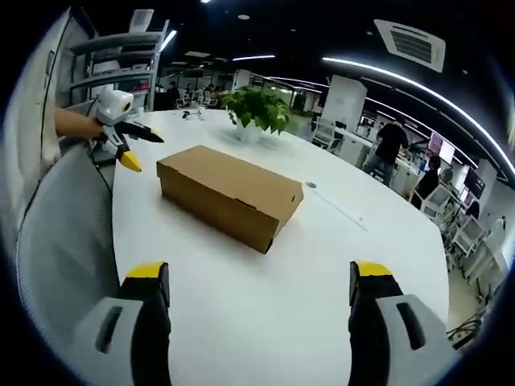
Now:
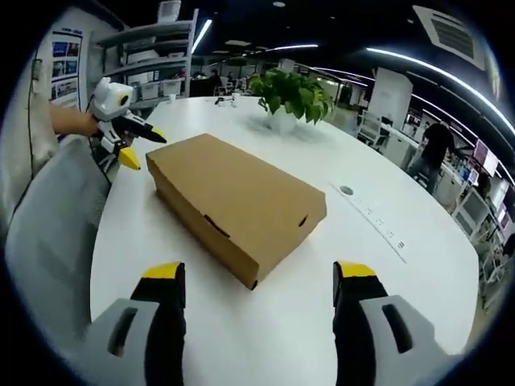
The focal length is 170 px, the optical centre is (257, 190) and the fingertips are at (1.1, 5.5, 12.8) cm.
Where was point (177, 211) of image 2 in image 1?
[190, 207]
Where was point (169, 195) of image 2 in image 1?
[184, 192]
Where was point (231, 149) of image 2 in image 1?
[224, 156]
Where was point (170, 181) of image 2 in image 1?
[189, 177]
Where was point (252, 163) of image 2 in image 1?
[244, 164]
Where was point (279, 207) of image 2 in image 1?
[277, 191]
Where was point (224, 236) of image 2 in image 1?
[252, 210]
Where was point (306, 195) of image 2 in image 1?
[289, 184]
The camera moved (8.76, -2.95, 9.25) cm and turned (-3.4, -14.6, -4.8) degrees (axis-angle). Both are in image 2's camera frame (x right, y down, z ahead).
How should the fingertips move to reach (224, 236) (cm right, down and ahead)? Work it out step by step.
Same point in image 1: (252, 210)
Lens distortion: small
Without the rotation = (252, 210) rotated by (3.4, 14.6, 4.8) degrees = (295, 201)
Disparity in x = 295 − 224 = 71 px
Pixels from centre = 295 − 257 = 38 px
Depth = (focal length × move right − pixels from centre × move ahead) ÷ disparity = (170 × 8.76 − 38 × 9.25) ÷ 71 = (1489.2 − 351.5) ÷ 71 = 1137.7 ÷ 71 = 16.0 cm
Right of the camera ≈ -3.3 cm
Down from the camera ≈ 4.5 cm
From the fingertips = (right, down, depth) − fingertips = (-3.3, 4.5, 16.0) − (1.1, 5.5, 12.8) = (-4.4, -1.0, 3.2) cm
Between the fingers? no
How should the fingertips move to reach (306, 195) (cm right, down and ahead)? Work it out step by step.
Same point in image 1: (289, 184)
Lens distortion: small
Without the rotation = (289, 184) rotated by (3.4, 14.6, 4.8) degrees = (338, 178)
Disparity in x = 338 − 306 = 32 px
Pixels from centre = 338 − 257 = 81 px
Depth = (focal length × move right − pixels from centre × move ahead) ÷ disparity = (170 × 8.76 − 81 × 9.25) ÷ 32 = (1489.2 − 749.25) ÷ 32 = 739.95 ÷ 32 = 23.1 cm
Right of the camera ≈ 6.9 cm
Down from the camera ≈ 0.8 cm
From the fingertips = (right, down, depth) − fingertips = (6.9, 0.8, 23.1) − (1.1, 5.5, 12.8) = (5.8, -4.7, 10.3) cm
Between the fingers? no
